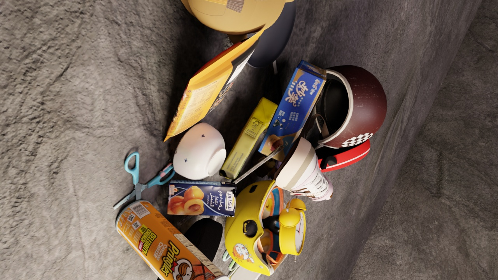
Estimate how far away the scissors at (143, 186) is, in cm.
63.3
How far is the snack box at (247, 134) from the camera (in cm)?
76.6
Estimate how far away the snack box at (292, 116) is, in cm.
81.6
